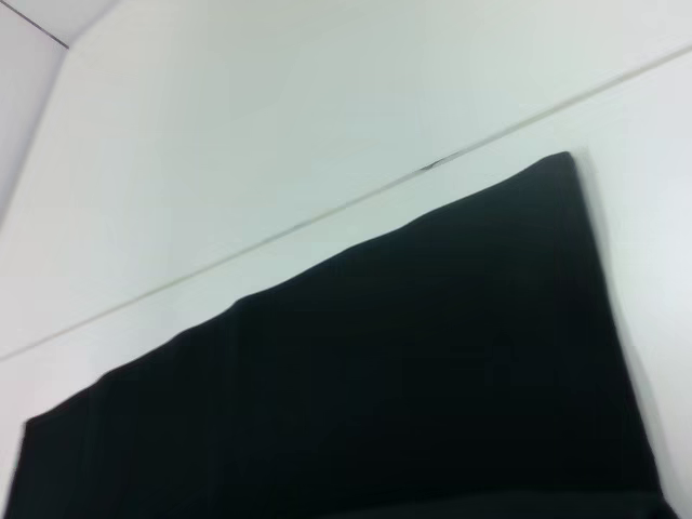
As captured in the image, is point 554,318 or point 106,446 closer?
point 554,318

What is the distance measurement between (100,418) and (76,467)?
0.040 metres

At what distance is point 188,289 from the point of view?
535 millimetres

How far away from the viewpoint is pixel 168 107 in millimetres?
736

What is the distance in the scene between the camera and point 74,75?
1048mm

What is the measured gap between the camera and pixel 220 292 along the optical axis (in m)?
0.503

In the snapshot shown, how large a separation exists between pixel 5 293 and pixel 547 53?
2.321 ft

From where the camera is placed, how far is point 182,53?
77.9cm

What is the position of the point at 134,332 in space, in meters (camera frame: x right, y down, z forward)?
(-0.187, 0.061, 0.563)

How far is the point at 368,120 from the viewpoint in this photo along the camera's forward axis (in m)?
0.475

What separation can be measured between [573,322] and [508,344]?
32mm

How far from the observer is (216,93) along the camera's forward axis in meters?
0.668

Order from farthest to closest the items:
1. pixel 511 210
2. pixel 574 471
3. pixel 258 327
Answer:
pixel 258 327 → pixel 511 210 → pixel 574 471

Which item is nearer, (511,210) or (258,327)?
(511,210)

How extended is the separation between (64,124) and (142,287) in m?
0.495

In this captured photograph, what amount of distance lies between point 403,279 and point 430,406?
79 mm

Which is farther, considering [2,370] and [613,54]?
[2,370]

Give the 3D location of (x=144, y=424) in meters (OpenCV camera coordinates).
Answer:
(-0.152, 0.119, 0.481)

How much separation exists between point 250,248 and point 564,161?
25.2 centimetres

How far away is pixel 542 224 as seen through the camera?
332mm

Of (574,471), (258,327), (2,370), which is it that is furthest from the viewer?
(2,370)

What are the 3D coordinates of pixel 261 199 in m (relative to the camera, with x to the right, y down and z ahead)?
(-0.073, -0.050, 0.523)

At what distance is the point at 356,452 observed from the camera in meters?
0.343
